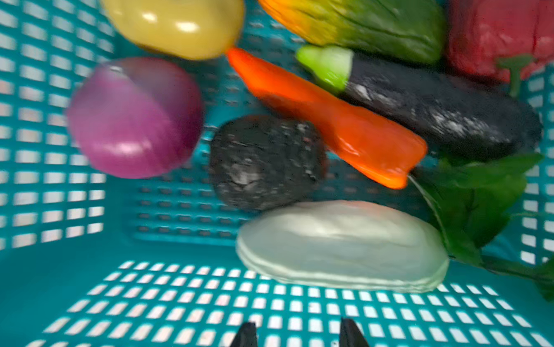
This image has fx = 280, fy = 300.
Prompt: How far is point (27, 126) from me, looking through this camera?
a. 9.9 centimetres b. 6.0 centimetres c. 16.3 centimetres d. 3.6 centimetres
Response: c

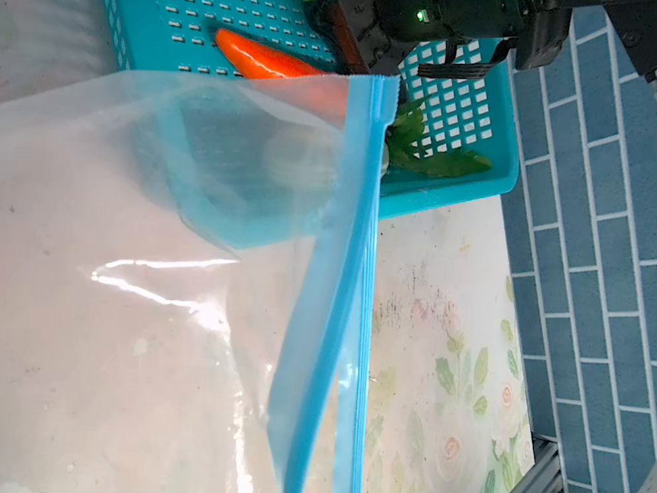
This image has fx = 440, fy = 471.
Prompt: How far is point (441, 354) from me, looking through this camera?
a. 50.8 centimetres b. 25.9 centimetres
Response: a

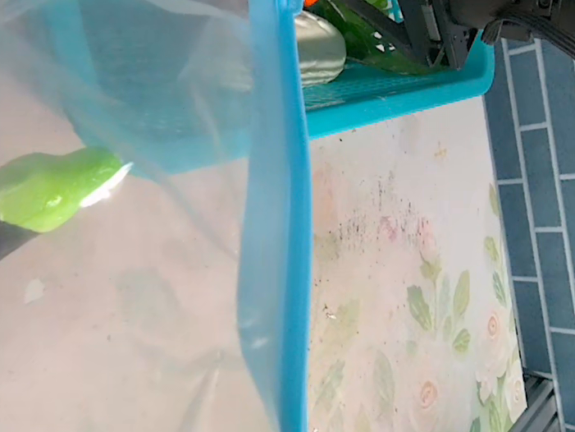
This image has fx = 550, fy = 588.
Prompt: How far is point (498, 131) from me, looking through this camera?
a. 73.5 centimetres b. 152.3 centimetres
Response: a

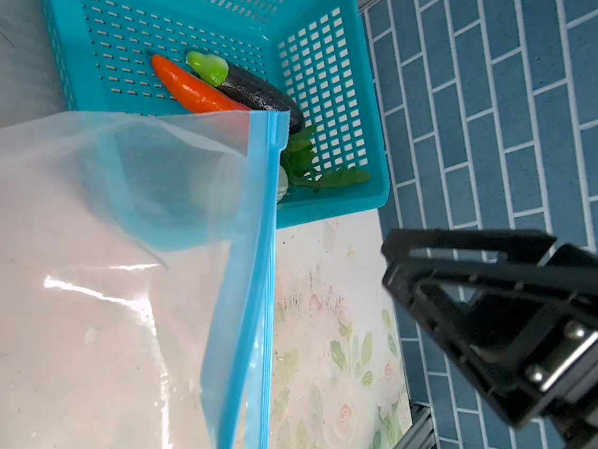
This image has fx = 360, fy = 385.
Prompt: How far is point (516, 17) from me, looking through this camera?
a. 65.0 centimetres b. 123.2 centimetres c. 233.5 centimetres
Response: a

